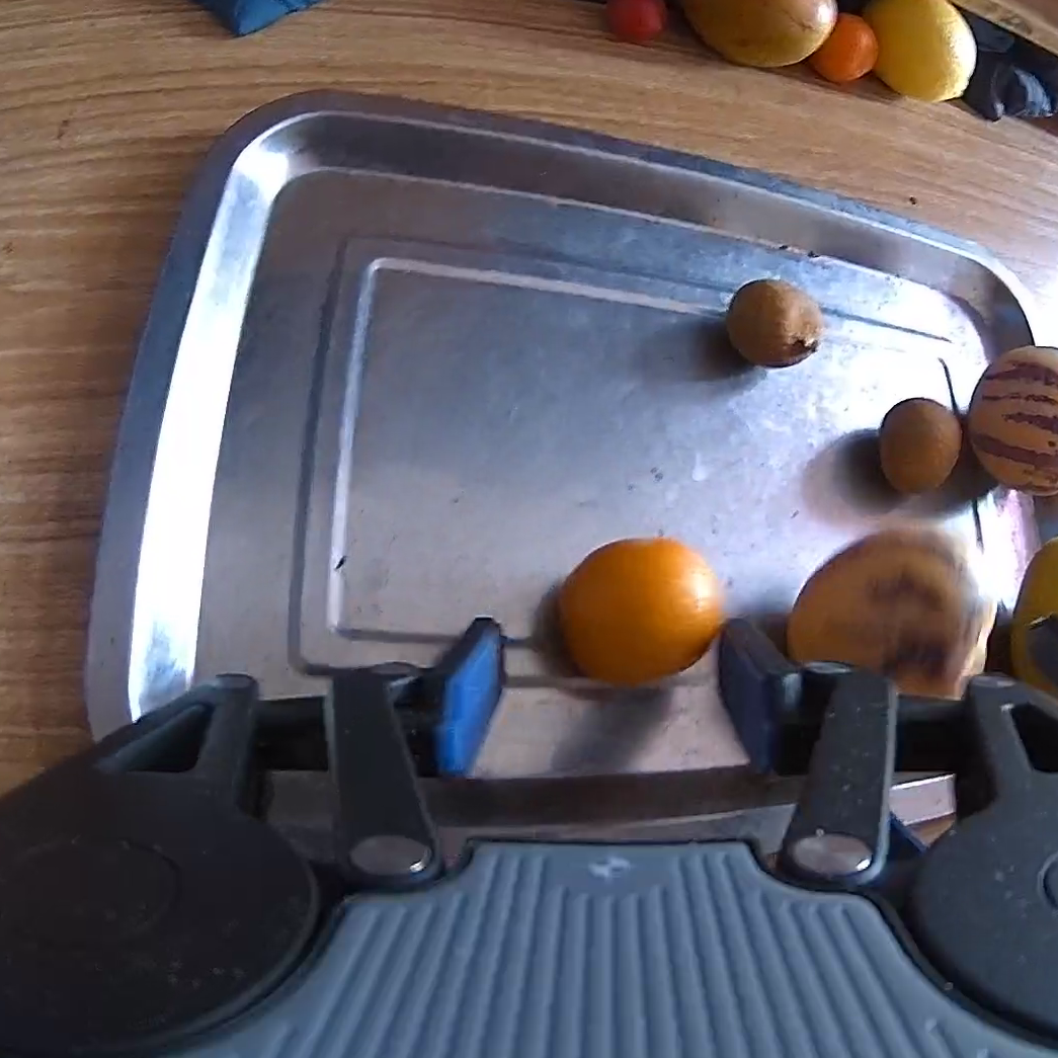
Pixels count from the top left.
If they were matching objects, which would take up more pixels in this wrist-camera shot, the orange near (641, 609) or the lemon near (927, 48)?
The orange.
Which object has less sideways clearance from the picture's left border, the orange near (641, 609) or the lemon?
The orange.
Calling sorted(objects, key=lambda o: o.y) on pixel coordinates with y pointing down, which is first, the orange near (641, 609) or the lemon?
The lemon.
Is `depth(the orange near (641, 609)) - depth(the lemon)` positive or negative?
Negative.
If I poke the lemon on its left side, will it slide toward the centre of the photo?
No.
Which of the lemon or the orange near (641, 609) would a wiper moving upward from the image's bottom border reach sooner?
The orange.
